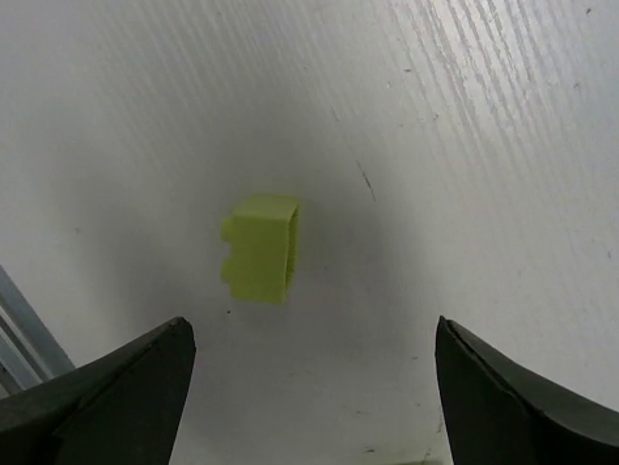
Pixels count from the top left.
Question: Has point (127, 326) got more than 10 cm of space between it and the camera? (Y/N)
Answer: Y

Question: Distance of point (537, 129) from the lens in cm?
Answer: around 18.3 cm

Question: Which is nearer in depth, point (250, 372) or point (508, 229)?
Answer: point (508, 229)

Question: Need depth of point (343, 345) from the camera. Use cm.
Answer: around 21.7 cm

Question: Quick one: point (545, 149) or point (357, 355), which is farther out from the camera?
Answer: point (357, 355)

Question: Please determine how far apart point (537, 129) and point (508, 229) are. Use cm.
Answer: around 3.8 cm

